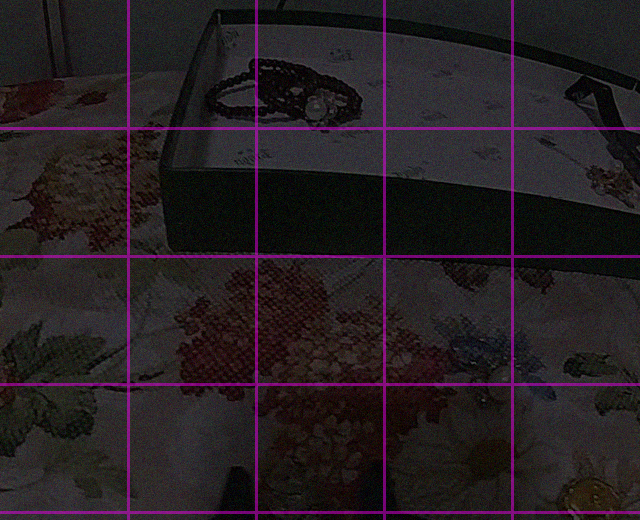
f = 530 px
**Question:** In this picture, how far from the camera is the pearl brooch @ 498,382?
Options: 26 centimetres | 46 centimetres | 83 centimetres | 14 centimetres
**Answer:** 14 centimetres

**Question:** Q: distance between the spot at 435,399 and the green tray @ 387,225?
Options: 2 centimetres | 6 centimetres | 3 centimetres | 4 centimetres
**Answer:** 6 centimetres

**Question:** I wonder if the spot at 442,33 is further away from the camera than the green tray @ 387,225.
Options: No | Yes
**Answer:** Yes

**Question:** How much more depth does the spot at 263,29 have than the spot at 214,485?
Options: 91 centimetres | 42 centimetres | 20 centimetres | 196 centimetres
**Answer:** 20 centimetres

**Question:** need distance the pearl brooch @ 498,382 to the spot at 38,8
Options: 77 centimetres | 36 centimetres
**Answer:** 36 centimetres

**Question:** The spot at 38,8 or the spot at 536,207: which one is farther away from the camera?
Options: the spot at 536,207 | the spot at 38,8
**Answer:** the spot at 38,8

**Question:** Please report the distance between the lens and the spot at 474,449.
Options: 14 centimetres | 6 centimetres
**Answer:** 14 centimetres

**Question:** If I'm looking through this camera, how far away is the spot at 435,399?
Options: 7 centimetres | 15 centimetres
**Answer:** 15 centimetres

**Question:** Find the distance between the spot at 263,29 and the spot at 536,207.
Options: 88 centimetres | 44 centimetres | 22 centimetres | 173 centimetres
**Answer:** 22 centimetres

